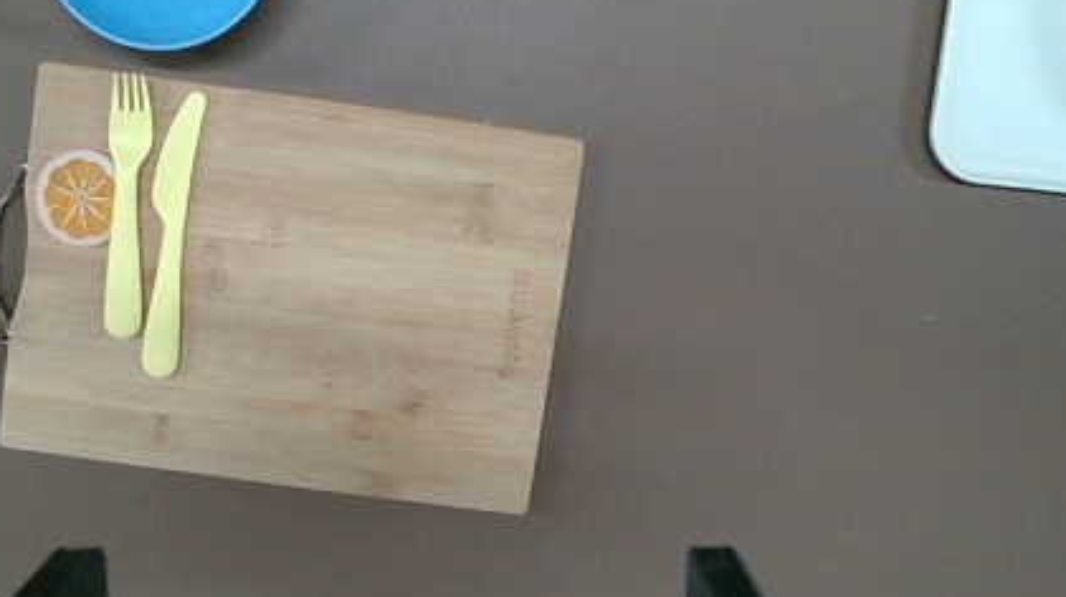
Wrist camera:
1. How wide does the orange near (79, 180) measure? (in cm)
5 centimeters.
